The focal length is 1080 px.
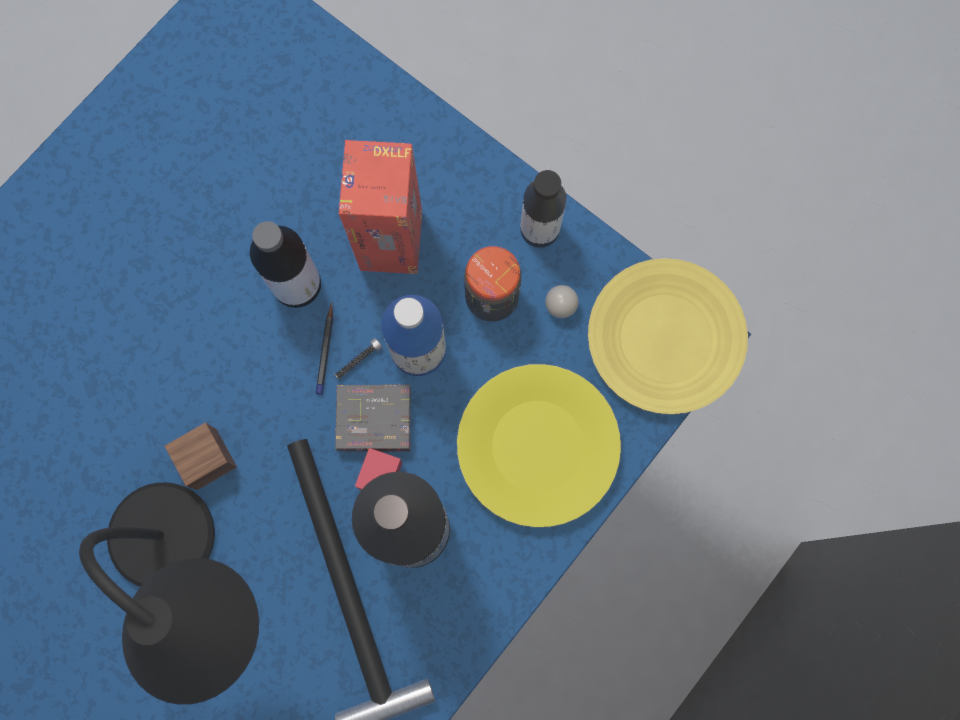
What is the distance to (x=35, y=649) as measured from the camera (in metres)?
1.231

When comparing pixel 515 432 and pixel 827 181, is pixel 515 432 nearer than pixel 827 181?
Yes

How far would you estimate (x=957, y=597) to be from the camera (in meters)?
1.216

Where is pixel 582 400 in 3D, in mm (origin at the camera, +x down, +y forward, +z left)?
(48, 1277, -122)

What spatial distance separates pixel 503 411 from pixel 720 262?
1038 millimetres

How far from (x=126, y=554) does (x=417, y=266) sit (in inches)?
18.79

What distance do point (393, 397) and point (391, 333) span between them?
127 millimetres

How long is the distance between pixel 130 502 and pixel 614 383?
58.1 cm

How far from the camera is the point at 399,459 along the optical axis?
123.6 cm

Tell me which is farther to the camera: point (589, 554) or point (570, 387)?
point (589, 554)

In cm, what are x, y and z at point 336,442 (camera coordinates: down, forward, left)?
(9.6, 125.4, 16.7)

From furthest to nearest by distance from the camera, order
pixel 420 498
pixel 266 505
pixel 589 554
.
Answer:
pixel 589 554
pixel 266 505
pixel 420 498

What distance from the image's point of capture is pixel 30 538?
49.46 inches

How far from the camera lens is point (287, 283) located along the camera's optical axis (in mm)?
1211

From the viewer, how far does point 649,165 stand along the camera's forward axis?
87.35 inches

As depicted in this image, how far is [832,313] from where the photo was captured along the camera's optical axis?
2.155 meters

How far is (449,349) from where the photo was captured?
51.27 inches
